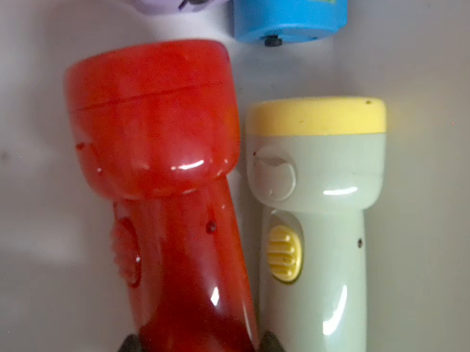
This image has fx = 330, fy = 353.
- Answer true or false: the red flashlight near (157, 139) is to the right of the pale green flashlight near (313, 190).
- false
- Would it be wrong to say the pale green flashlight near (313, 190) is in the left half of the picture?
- yes
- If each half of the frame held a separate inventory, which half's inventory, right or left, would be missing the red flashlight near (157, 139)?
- right
